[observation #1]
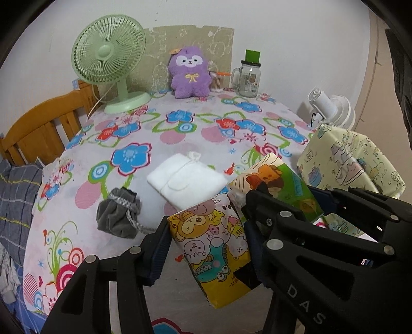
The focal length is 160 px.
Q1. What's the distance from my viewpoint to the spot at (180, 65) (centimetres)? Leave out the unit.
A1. 42.2

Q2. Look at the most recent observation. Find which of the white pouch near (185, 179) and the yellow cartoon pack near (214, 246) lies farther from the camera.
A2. white pouch

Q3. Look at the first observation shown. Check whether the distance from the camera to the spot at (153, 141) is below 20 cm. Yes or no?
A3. no

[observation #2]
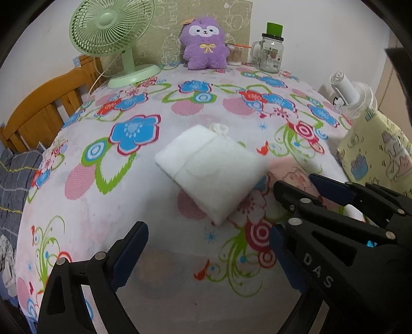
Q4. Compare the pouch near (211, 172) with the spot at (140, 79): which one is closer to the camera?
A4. pouch near (211, 172)

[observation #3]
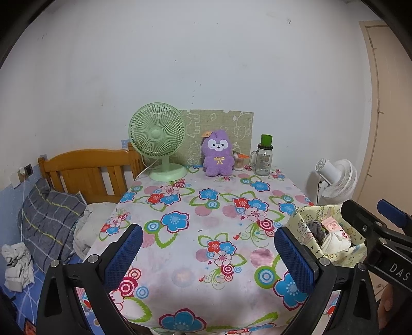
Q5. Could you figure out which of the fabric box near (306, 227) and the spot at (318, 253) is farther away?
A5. fabric box near (306, 227)

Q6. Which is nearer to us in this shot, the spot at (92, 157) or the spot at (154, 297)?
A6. spot at (154, 297)

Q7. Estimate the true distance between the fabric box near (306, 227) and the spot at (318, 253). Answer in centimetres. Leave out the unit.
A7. 6.8

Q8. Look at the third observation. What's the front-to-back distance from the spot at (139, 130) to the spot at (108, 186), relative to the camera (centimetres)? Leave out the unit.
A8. 32.4

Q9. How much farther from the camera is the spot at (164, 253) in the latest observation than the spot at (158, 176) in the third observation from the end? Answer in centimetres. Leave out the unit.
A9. 12.7

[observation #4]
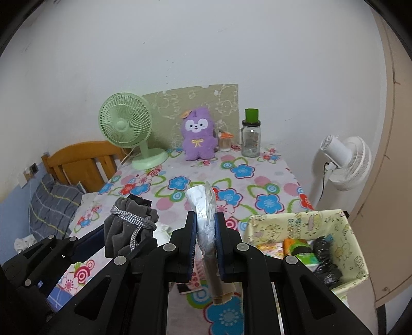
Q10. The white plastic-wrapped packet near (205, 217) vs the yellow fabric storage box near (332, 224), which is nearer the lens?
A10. white plastic-wrapped packet

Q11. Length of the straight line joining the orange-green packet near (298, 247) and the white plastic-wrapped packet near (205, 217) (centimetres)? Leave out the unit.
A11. 22.3

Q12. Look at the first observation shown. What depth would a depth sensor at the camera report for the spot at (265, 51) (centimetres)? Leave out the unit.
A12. 48.9

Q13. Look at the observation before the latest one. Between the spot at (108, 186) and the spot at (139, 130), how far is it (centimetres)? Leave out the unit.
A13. 53.4

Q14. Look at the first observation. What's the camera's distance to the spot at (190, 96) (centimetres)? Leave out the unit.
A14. 47.9

